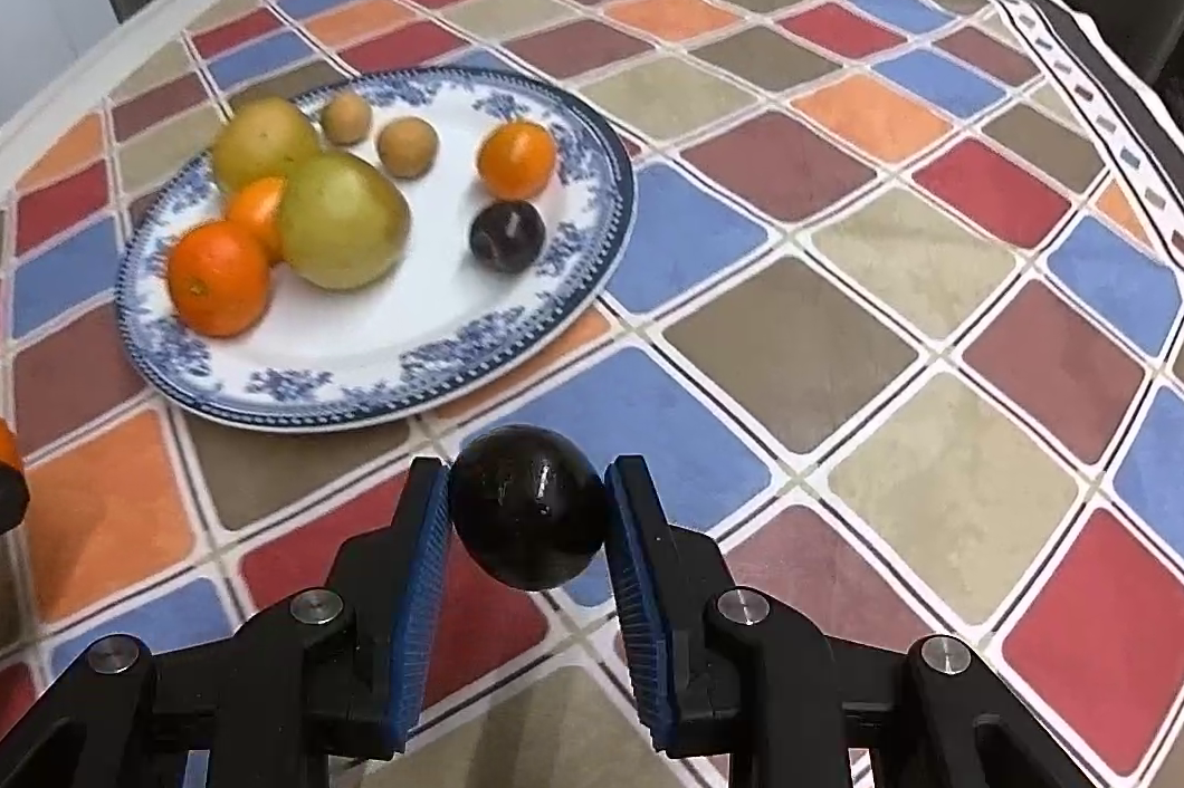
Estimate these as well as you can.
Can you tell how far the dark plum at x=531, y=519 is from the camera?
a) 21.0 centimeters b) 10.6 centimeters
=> b) 10.6 centimeters
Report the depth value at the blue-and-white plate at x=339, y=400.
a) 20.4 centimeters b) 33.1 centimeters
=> a) 20.4 centimeters
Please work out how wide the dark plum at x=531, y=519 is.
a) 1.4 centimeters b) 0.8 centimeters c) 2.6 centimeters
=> c) 2.6 centimeters
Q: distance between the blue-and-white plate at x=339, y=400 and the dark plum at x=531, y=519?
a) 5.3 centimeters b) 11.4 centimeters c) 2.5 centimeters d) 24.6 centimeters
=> b) 11.4 centimeters
